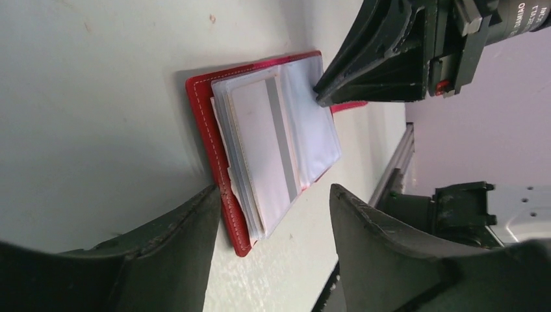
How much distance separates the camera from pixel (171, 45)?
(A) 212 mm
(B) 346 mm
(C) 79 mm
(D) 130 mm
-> (D) 130 mm
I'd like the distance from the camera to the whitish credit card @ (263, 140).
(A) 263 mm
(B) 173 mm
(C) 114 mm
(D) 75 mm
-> (B) 173 mm
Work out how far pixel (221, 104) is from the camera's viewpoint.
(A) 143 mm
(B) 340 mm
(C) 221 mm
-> (A) 143 mm
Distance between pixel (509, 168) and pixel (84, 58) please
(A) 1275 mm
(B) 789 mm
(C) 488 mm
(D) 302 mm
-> (B) 789 mm
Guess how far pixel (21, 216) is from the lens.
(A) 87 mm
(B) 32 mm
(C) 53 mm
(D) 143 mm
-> (A) 87 mm
